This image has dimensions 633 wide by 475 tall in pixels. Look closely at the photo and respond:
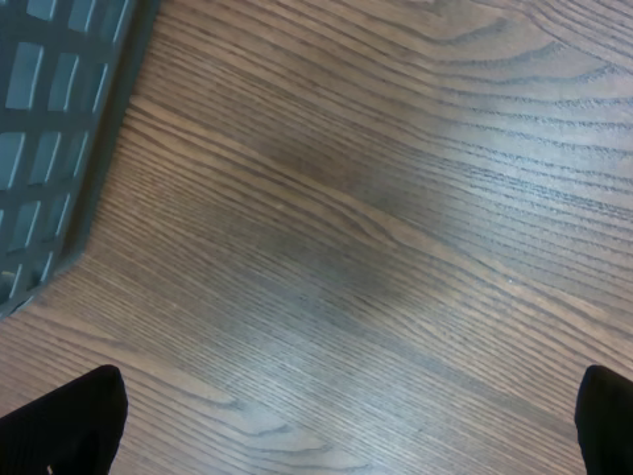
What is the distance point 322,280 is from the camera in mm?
272

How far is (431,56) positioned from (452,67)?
1.3 cm

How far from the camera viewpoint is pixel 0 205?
0.19 meters

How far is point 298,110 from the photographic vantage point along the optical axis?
0.834ft

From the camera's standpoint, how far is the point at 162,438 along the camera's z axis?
0.32 metres

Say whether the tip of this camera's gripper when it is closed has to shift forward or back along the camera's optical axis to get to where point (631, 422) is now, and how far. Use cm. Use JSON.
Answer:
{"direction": "back", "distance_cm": 2.6}

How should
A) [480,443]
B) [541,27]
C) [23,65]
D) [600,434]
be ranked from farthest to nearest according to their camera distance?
[480,443], [541,27], [23,65], [600,434]

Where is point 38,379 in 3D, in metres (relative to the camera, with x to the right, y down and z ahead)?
(-0.205, 0.105, 0.329)

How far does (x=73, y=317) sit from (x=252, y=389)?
0.14m

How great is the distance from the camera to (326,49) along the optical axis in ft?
0.80

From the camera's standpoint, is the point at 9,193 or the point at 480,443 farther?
the point at 480,443

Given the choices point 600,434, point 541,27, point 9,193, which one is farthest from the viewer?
point 541,27

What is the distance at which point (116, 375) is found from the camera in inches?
3.84

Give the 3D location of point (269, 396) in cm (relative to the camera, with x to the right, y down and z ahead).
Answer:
(-3.1, 10.9, 29.5)

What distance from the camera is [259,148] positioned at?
0.863 feet

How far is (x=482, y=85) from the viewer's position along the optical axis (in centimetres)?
23.2

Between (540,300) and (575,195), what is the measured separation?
0.06 meters

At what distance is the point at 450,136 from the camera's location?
0.788ft

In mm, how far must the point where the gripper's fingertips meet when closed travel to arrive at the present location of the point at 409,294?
176

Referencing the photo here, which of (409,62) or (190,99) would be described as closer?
(409,62)

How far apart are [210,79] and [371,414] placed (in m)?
0.24

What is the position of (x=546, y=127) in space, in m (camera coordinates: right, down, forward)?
(0.128, -0.061, 0.229)

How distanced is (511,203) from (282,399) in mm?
195

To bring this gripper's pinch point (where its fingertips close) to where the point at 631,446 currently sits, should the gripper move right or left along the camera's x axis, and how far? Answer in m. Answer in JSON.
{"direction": "right", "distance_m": 0.047}

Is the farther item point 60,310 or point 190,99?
point 60,310

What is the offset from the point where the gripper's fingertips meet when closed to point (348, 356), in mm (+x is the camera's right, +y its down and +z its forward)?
(16, 44, 183)

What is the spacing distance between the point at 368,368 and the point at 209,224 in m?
0.14
